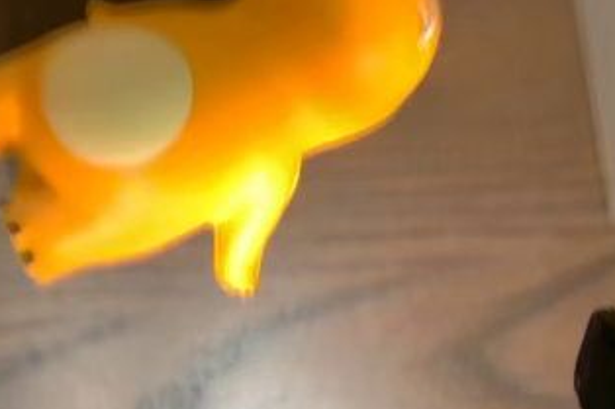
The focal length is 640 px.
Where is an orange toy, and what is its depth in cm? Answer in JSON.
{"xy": [157, 114], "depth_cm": 15.9}
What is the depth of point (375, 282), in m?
0.240
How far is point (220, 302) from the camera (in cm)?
23.0
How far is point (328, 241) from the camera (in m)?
0.237
